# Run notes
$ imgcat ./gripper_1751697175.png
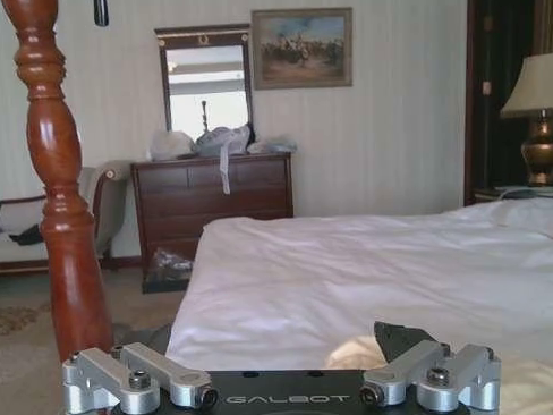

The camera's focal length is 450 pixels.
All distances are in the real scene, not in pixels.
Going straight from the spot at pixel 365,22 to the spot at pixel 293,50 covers 0.64 m.
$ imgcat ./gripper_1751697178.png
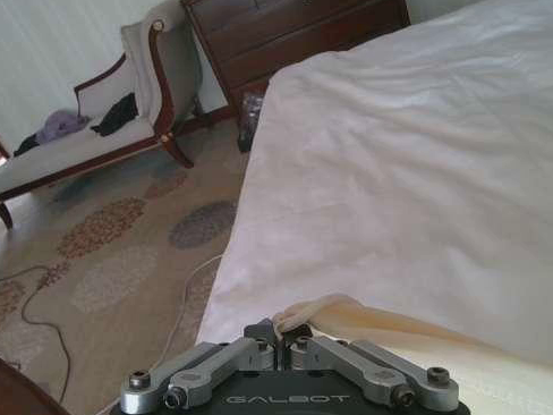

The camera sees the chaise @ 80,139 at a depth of 2.96 m.
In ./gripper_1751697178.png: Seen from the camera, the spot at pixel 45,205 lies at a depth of 3.38 m.
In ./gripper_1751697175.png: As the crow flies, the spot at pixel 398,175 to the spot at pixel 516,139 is 0.94 m.
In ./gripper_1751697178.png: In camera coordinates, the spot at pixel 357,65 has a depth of 1.13 m.
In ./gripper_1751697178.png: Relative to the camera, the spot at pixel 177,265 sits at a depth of 1.92 m.
